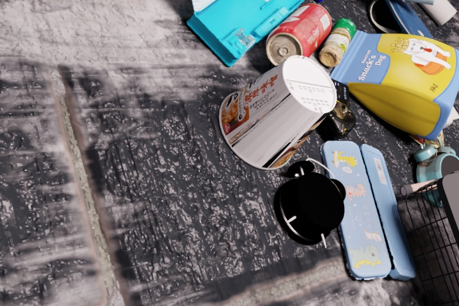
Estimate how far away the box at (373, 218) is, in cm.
83.3
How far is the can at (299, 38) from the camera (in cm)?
90.2
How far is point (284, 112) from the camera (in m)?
0.701
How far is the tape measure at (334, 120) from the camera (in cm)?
88.6
